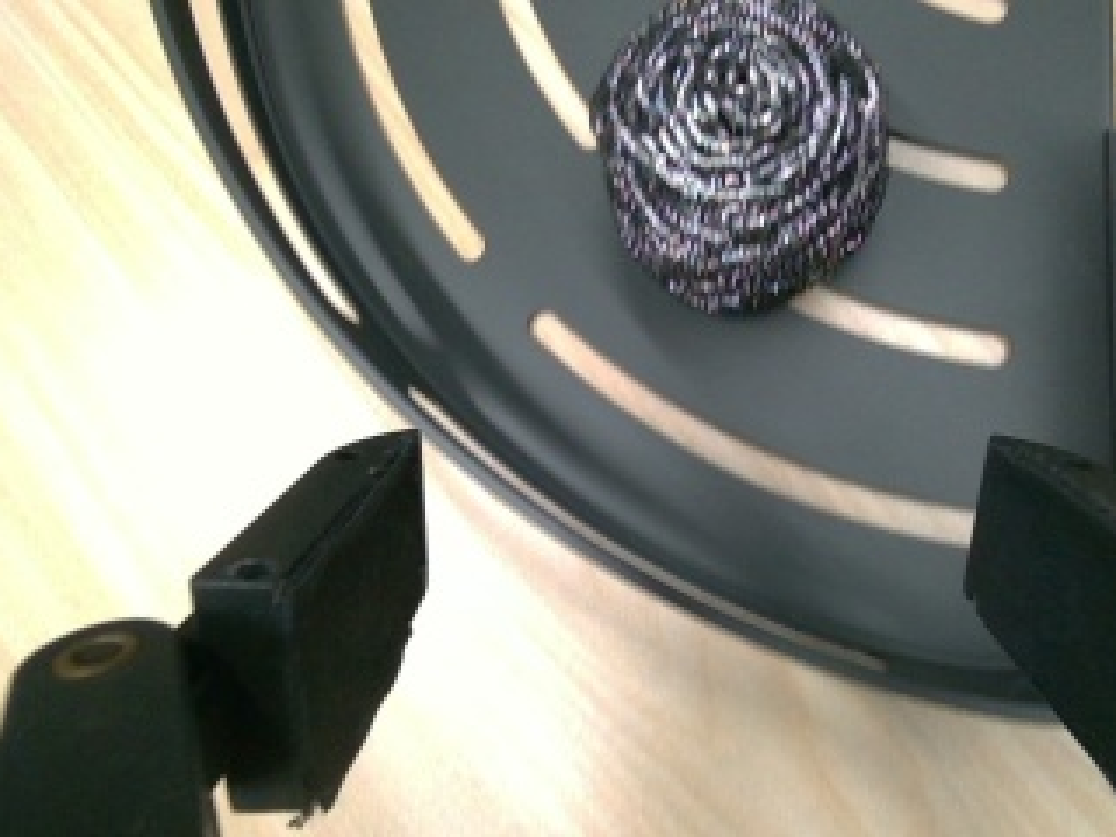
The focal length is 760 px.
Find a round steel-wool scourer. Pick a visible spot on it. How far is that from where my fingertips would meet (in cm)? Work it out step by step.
Where the fingertips would meet: at (683, 462), depth ≈ 11.2 cm
Round steel-wool scourer: at (741, 120), depth ≈ 14.3 cm
Forward = object depth - fingertip depth = 14.3 - 11.2 = 3.1 cm
Right of the fingertips ≈ 1.4 cm
Down from the fingertips ≈ -6.3 cm
Straight-line distance = √(forward² + right² + down²) = √(3.1² + 1.4² + (-6.3)²) = 7.2 cm
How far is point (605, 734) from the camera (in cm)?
17.3
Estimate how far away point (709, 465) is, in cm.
17.5
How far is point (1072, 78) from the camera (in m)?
0.173
